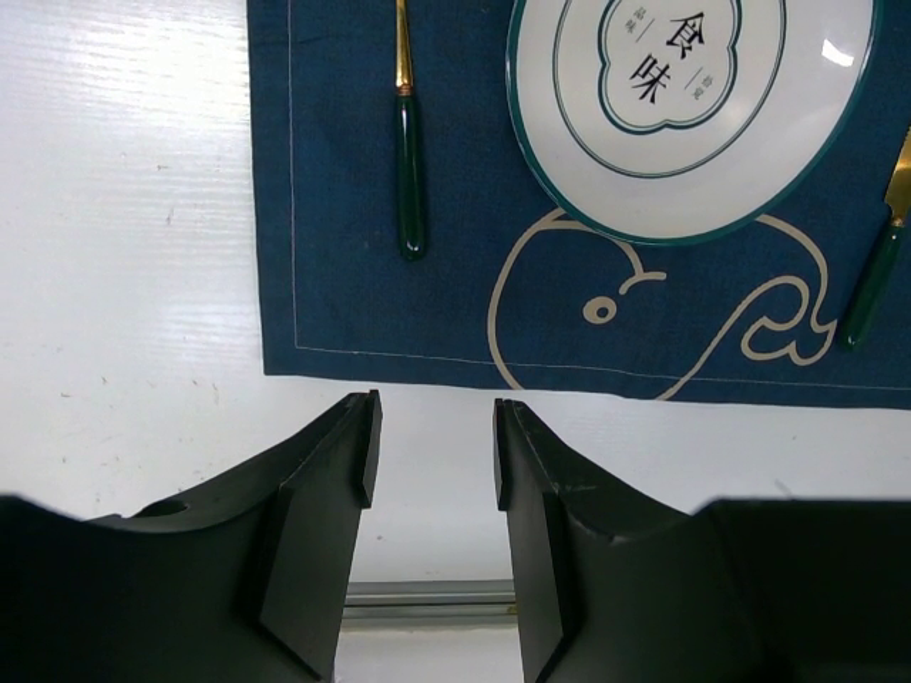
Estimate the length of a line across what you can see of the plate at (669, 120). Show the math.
True size ≈ 17.1 cm
Opposite edges: (513, 121), (841, 121)
Size in the image = 841 − 513 = 328 px
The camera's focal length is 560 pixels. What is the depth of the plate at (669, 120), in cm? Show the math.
Depth = focal length × true size ÷ size in the image = 560 × 17.1 ÷ 328 = 29.2 cm
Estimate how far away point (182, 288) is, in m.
0.309
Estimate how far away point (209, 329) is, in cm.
32.1
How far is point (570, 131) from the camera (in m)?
0.284
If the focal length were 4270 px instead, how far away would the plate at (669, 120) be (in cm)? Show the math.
Depth = focal length × true size ÷ size in the image = 4270 × 17.1 ÷ 328 = 222.6 cm
